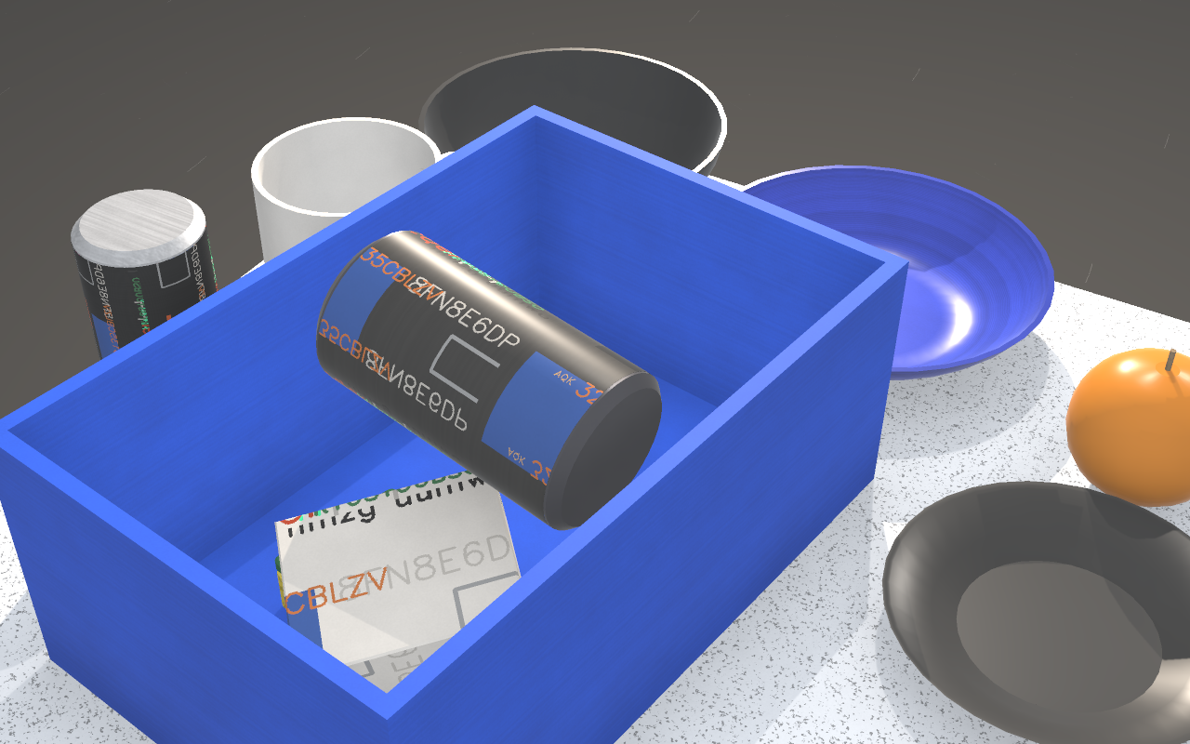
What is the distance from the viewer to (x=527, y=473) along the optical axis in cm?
55.0

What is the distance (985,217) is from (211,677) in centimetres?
48.7

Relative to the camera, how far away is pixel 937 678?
1.964 ft

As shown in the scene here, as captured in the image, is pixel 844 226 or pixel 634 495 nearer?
pixel 634 495

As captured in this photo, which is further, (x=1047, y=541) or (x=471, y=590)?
(x=1047, y=541)

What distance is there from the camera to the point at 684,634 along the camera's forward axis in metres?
0.61

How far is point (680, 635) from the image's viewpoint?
60.8 cm

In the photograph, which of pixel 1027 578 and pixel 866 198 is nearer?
pixel 1027 578

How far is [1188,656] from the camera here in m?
0.62

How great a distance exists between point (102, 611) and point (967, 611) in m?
0.34

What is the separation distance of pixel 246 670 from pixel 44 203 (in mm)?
1818

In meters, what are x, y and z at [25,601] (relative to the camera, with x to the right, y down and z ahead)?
(-0.236, 0.095, 0.652)

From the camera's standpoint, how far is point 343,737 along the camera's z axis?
0.48m

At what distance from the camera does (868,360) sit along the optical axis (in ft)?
2.13

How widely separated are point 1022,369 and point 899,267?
17.1 cm

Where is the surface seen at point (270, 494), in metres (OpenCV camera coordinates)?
(-0.141, 0.053, 0.686)

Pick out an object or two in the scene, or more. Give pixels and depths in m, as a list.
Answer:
- can (488,378): 0.556 m

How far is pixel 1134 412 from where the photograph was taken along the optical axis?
26.14 inches
